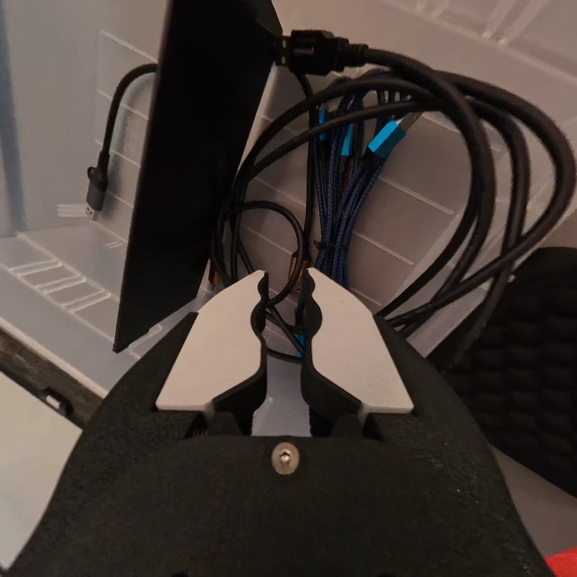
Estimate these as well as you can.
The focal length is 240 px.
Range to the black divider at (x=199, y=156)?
12.3 cm
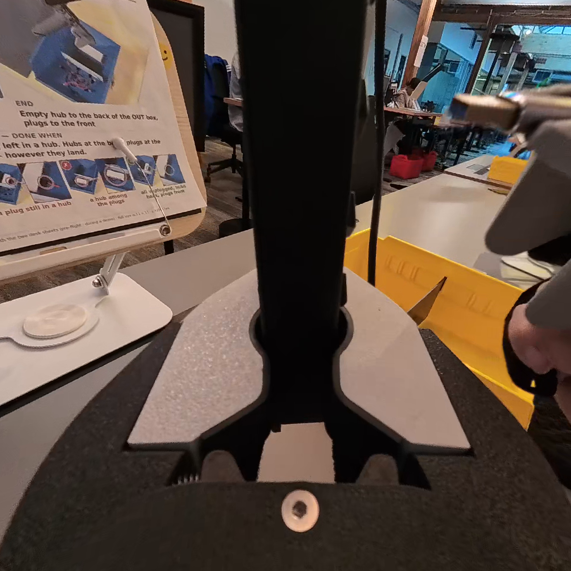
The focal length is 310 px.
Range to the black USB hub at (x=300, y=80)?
5.4 cm
